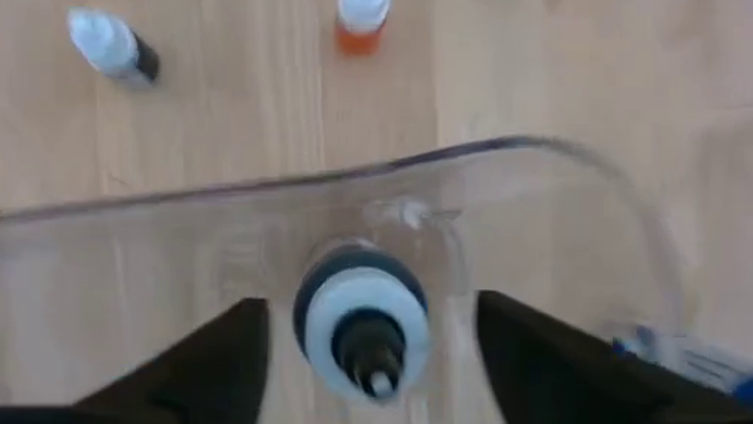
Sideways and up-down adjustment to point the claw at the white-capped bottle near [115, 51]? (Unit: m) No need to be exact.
0.08 left, 0.05 up
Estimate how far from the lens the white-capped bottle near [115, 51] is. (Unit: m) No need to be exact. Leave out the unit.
0.16
